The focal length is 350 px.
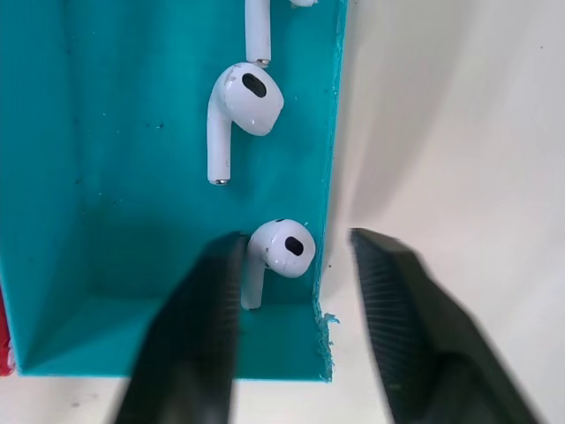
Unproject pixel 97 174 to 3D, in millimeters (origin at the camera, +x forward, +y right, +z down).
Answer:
(107, -55, -11)

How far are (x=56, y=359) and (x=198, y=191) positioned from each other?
5.9cm

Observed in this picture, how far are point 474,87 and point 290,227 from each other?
7.1 centimetres

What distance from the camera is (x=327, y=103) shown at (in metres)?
0.107

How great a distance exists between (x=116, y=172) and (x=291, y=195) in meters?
0.054

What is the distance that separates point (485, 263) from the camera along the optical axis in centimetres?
11.9

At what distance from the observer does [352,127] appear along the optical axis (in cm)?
10.6

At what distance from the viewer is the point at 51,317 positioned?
9.7cm

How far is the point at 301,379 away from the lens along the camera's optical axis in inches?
3.51

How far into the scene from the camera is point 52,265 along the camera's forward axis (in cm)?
9.8

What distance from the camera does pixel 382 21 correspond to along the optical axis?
9.8cm

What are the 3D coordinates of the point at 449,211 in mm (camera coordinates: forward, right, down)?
(115, 57, 0)

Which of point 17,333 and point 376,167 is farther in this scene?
point 376,167

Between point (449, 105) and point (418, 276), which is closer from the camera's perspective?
point (418, 276)

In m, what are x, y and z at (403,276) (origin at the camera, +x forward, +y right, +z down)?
(0.071, 0.026, 0.013)

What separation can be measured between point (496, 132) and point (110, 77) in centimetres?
11.9

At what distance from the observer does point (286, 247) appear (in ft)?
0.310

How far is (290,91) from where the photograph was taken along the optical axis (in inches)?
4.12

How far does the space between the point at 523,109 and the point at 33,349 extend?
15.8 cm
